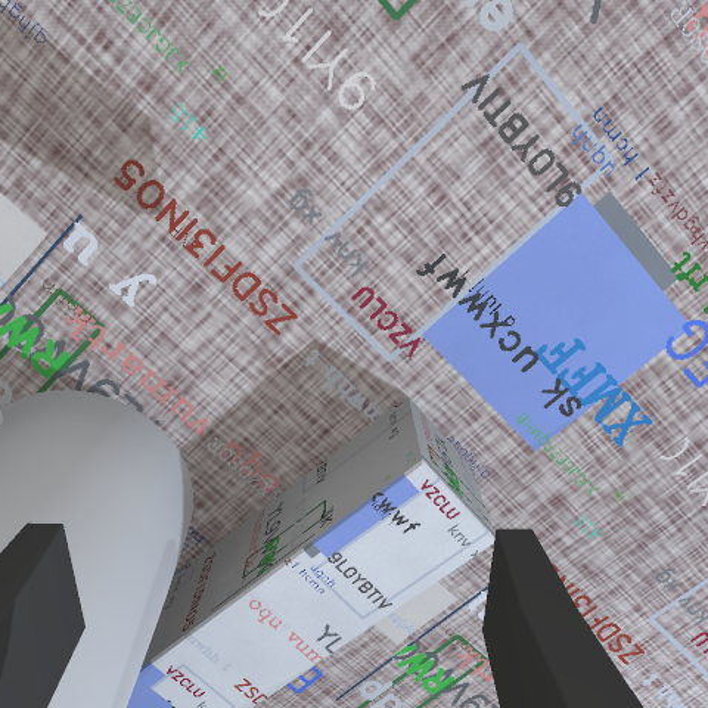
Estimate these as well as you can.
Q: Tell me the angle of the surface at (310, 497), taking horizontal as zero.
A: about 90°
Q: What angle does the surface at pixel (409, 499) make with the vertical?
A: about 90°
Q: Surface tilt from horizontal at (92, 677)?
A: about 90°
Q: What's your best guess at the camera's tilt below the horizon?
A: about 70°
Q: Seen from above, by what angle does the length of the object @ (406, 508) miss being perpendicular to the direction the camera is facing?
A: about 40°
